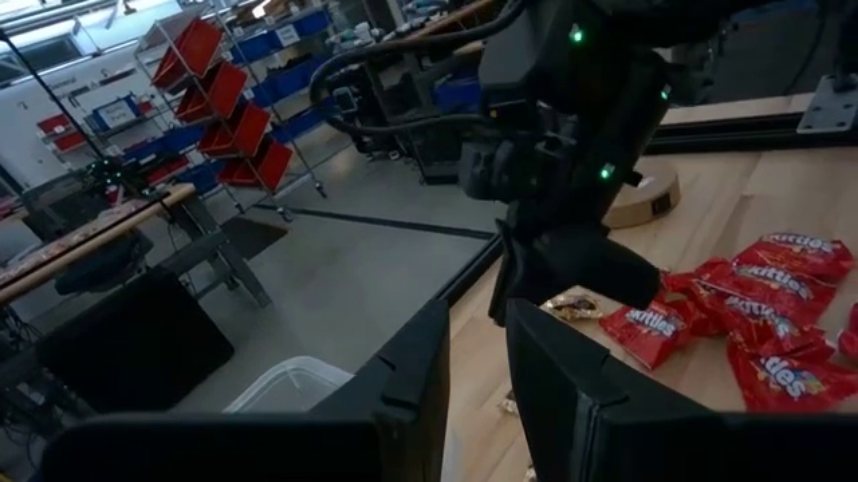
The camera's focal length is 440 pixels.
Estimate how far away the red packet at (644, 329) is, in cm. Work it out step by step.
Physical size ≈ 5.5 cm
Edges: (625, 349), (666, 307)
Size in pixels = √((666 - 625)² + (349 - 307)²) = 59 px
Distance = focal length × physical size / size in pixels = 440 × 5.5 / 59 = 41.0 cm
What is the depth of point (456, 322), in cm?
53.4
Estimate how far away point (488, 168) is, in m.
0.264
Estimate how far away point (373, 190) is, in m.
3.764
